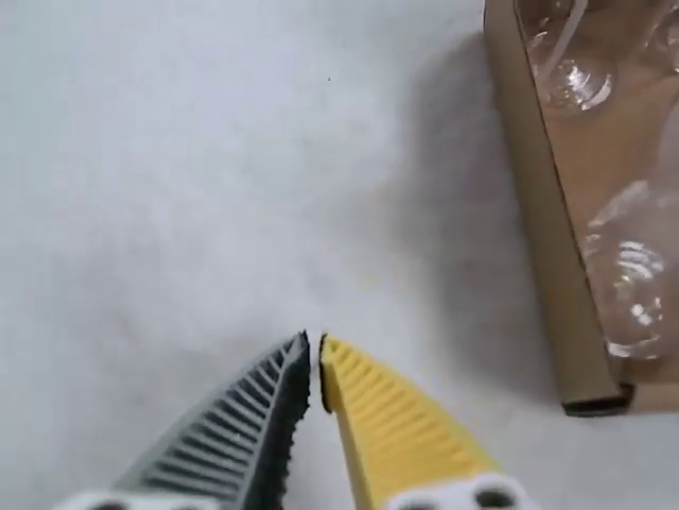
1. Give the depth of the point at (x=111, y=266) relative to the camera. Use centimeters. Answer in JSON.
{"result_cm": 19.5}
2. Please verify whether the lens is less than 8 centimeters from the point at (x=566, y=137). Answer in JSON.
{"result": false}
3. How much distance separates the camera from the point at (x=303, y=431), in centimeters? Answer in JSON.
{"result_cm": 16.3}
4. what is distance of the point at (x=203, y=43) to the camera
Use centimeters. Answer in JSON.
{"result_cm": 22.8}
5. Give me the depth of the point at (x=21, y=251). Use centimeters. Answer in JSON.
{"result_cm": 20.6}
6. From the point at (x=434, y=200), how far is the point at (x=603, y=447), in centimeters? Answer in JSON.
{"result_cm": 9.9}
